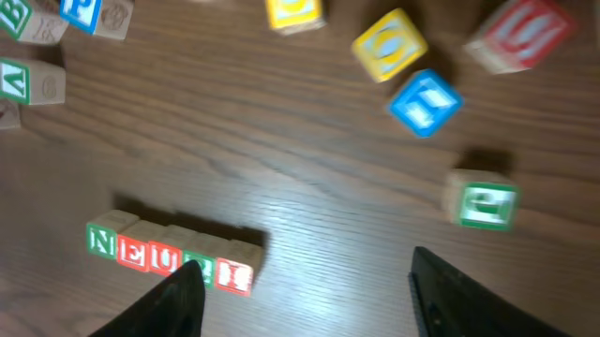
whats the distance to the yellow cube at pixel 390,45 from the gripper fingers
14.4 cm.
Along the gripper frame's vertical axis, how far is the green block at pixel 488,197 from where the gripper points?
Down 2.4 cm.
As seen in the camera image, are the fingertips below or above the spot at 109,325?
Above.
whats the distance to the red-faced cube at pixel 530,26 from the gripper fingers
17.8 cm.
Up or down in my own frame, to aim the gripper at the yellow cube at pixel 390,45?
Up.
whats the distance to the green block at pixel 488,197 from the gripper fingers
15.2 cm.
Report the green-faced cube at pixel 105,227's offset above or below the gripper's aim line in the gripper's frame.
Down 8.3 cm.
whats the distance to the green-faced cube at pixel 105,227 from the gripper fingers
23.1 cm.
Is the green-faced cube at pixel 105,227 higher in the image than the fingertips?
Yes.
